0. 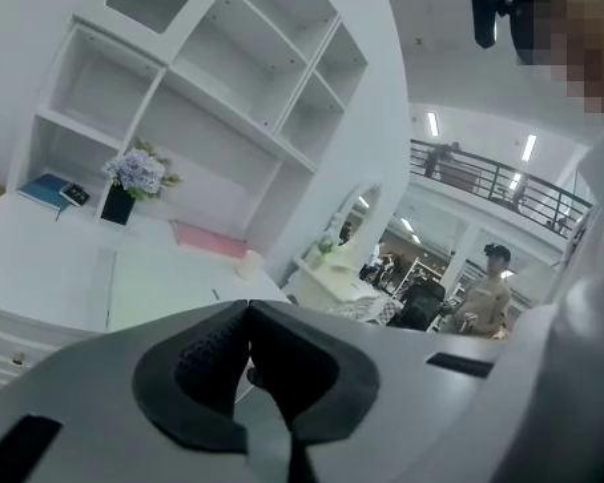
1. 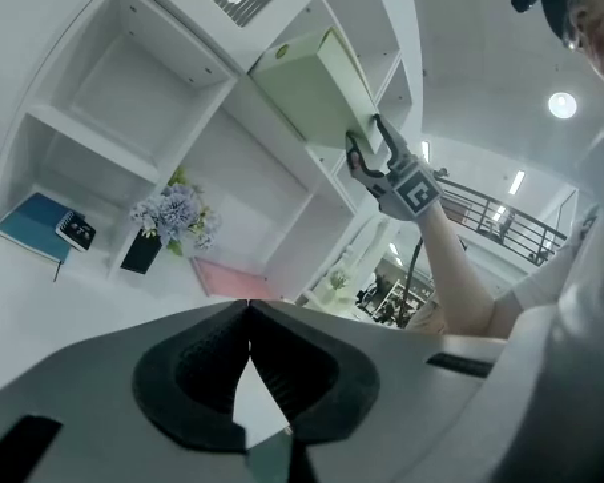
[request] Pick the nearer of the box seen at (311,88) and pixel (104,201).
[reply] box seen at (311,88)
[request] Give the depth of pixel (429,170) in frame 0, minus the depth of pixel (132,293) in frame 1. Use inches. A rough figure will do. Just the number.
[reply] 144
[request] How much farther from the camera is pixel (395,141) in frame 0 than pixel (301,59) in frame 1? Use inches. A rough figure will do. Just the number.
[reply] 58
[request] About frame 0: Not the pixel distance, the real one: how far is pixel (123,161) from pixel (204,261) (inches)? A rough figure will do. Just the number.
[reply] 17
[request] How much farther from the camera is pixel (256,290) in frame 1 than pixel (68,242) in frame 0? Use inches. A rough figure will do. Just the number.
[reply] 21
